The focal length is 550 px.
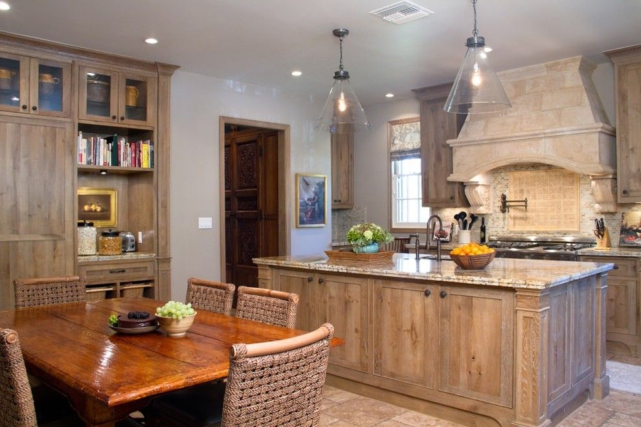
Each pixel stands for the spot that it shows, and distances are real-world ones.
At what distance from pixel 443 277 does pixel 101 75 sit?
143 inches

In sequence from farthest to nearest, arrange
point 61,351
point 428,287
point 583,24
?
point 583,24 > point 428,287 > point 61,351

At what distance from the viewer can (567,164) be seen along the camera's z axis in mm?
5207

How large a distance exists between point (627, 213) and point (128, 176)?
493cm

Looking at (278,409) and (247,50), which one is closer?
(278,409)

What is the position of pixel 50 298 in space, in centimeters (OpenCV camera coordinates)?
(-166, 52, 339)

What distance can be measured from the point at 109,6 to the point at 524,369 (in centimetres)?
360

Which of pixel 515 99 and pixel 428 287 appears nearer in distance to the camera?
pixel 428 287

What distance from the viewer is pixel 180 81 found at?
5.58 metres

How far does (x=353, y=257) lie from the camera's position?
4.07 m

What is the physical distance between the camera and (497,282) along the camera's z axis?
9.93 ft

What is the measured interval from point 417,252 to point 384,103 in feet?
11.7

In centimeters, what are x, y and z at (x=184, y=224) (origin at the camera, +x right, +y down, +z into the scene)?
(-139, 12, 560)

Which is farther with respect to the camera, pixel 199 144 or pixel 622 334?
pixel 199 144

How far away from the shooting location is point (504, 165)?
19.1 ft

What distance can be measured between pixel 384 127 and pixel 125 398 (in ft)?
19.9

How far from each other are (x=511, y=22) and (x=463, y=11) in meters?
0.51

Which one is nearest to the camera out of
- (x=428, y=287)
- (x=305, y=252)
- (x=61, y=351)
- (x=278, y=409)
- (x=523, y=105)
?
(x=278, y=409)

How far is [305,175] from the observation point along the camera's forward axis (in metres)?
6.67

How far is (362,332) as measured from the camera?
12.4 feet

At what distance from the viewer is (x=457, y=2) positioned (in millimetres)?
3859

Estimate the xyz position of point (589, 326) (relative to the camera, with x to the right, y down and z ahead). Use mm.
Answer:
(1769, 743, 3615)

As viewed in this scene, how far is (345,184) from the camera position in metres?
7.50
